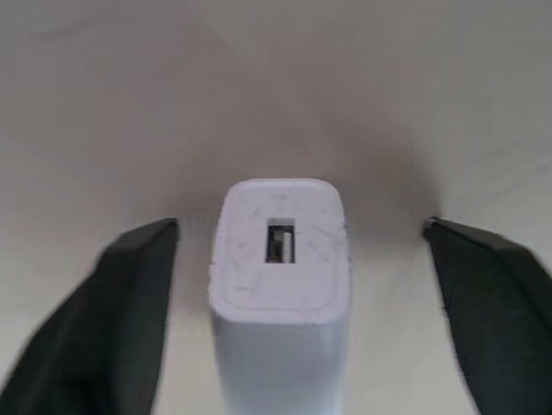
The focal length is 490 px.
pixel column 264, row 146 distance from viewpoint = 9.8 cm
depth order the white charger at column 281, row 322 vs pixel column 546, row 192 - farther = pixel column 546, row 192
pixel column 362, row 124 / the white charger at column 281, row 322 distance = 4.1 cm
pixel column 451, row 284 depth estimate = 9.8 cm
pixel column 243, row 335 depth (from camera) = 8.1 cm
pixel column 362, row 124 camera depth = 9.5 cm
pixel column 319, row 393 camera distance = 8.8 cm
sensor-to-pixel column 120, row 212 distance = 10.8 cm
